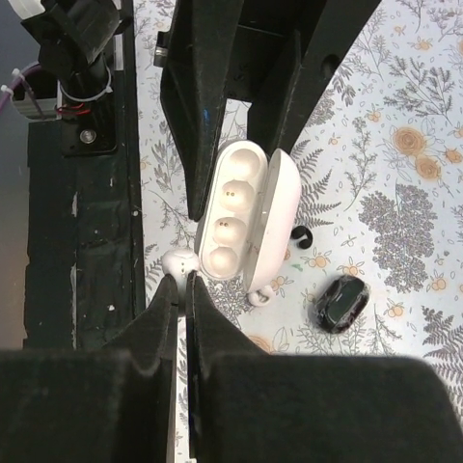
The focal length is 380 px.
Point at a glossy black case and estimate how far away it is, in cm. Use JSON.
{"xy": [342, 302], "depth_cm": 38.3}
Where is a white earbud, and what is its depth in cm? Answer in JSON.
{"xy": [181, 261], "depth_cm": 14.7}
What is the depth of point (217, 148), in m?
0.171
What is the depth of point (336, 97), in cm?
48.9
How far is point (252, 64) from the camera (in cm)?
19.6
